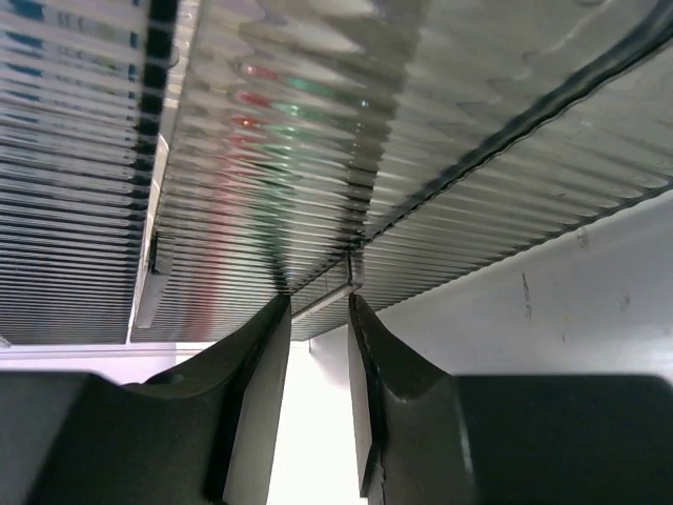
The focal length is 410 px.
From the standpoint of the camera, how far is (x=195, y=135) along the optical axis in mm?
69

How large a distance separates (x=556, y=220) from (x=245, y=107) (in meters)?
0.087

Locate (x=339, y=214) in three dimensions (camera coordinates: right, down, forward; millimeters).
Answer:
(1, -11, 99)

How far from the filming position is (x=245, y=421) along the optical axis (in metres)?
0.076

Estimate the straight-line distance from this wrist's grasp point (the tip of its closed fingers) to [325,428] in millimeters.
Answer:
123

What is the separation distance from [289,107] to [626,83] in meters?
0.051

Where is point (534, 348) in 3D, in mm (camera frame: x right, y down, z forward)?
(60, 27, 123)

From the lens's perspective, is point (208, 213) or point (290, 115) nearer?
point (290, 115)

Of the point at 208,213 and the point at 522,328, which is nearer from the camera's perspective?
the point at 208,213

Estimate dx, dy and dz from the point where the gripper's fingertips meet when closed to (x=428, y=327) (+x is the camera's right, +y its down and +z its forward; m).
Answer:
(0.043, 0.011, 0.017)

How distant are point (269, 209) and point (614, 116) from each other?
6.9 centimetres

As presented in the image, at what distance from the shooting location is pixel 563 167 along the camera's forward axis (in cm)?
8.4

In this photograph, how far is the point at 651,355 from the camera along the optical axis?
9.6 cm

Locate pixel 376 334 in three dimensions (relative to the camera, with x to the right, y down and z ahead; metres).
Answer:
(0.010, 0.019, 0.106)

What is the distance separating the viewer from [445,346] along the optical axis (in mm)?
157

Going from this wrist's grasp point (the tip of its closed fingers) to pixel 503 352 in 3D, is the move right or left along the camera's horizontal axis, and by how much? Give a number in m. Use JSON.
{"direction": "right", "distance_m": 0.060}

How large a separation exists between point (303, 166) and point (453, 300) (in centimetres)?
9.7

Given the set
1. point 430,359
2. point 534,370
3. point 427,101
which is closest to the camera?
point 427,101

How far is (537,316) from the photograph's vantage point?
0.403ft

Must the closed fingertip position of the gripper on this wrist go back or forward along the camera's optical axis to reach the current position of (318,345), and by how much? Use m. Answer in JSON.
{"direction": "forward", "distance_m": 0.109}

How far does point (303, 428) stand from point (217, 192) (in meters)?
0.220

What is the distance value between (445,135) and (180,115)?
0.044 meters

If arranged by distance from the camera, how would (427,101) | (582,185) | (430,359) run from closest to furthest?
1. (427,101)
2. (582,185)
3. (430,359)

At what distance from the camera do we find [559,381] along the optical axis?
0.111 feet

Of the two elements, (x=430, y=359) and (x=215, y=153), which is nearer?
(x=215, y=153)

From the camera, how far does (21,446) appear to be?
0.099 ft

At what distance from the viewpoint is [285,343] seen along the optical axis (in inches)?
5.15
